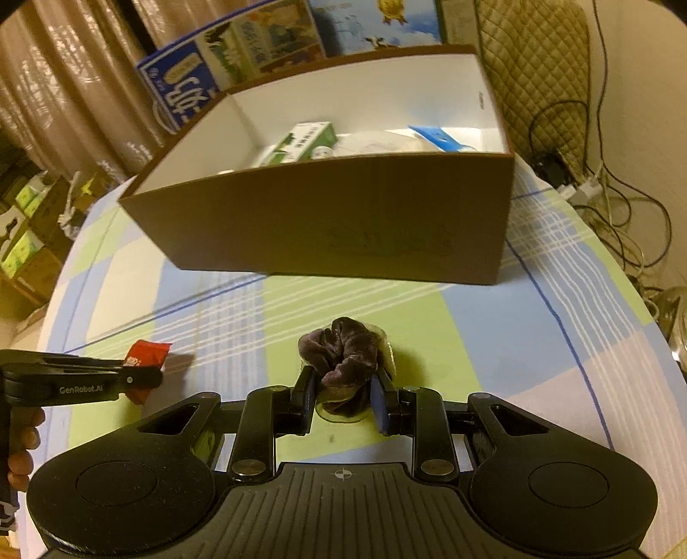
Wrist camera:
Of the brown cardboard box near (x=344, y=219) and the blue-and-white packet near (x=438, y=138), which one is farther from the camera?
The blue-and-white packet is further.
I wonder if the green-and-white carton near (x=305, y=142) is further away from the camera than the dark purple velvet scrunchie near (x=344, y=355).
Yep.
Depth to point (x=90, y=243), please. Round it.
I'd say 50 centimeters.
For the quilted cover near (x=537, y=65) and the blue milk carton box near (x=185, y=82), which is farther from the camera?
The quilted cover is further away.
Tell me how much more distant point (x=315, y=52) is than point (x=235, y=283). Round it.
It's 10 centimeters farther away.
